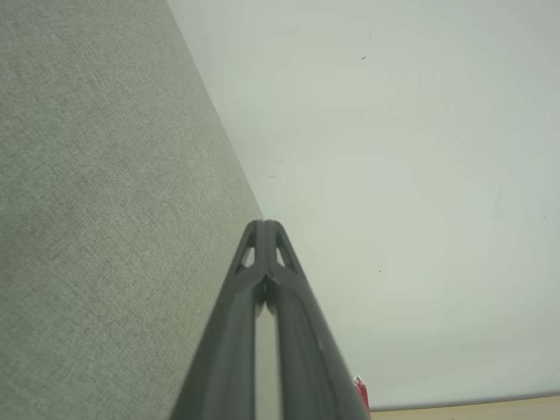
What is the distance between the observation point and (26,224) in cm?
12.4

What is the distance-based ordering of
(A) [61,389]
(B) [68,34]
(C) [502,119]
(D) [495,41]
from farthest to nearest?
1. (C) [502,119]
2. (D) [495,41]
3. (B) [68,34]
4. (A) [61,389]

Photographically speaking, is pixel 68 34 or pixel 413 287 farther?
pixel 413 287

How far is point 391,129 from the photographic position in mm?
635

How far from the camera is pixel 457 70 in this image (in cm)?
56.7

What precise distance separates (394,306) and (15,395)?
978 mm

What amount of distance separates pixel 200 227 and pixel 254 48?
431 millimetres

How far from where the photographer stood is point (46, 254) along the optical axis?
13.0cm

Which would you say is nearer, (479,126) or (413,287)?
(479,126)

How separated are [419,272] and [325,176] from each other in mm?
420

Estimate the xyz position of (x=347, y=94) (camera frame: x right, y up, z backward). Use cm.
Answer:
(13.6, 23.2, -59.8)

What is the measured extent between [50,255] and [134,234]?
5.6 centimetres

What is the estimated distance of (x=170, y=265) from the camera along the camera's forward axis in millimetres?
213

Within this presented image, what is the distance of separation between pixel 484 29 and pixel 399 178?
1.008 ft

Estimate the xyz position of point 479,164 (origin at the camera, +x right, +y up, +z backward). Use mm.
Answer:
(441, 100, -669)

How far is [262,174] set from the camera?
27.34 inches

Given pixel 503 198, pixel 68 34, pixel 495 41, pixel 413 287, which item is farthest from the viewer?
pixel 413 287

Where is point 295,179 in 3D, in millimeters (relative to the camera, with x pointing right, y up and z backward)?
(37, 74, -702)

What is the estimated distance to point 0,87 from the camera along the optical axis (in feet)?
0.408

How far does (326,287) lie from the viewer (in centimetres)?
90.2

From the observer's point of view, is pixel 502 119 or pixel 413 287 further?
pixel 413 287

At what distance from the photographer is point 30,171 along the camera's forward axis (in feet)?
0.428

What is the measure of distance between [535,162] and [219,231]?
0.729 metres
